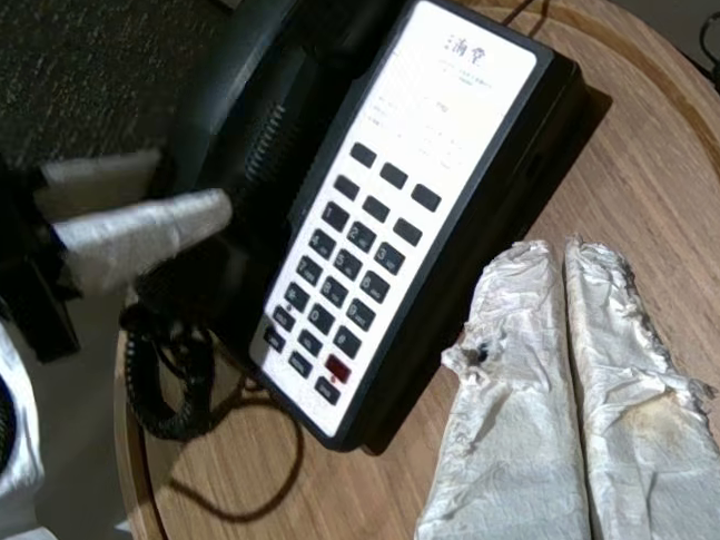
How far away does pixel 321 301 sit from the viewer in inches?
14.17

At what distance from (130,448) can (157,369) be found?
0.052 meters

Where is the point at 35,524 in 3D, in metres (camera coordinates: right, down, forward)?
(-0.274, 0.219, 0.660)

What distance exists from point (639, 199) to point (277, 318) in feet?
0.617

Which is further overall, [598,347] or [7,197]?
[7,197]

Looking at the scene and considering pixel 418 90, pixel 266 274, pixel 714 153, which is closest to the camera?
pixel 714 153

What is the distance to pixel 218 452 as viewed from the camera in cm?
43.6

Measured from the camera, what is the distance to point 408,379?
34.5 centimetres

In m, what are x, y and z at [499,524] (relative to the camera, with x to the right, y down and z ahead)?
(0.015, 0.027, 0.073)

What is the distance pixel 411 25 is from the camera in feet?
1.093

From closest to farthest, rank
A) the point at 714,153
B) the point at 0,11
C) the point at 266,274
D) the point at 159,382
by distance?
the point at 714,153 → the point at 266,274 → the point at 159,382 → the point at 0,11

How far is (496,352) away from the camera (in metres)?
0.092

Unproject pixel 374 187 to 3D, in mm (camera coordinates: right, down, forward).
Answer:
(8, -38, 342)

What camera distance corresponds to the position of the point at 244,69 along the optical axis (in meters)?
0.342

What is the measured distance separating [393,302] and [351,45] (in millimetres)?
119

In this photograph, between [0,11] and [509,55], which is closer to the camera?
[509,55]

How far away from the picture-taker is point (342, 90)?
0.352 meters

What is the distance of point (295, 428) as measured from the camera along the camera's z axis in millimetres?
404

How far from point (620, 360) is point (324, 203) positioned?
0.925ft

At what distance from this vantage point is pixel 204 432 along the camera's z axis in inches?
17.41

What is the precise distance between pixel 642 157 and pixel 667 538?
270 millimetres

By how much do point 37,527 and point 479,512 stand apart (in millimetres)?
681

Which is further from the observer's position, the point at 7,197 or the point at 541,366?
the point at 7,197
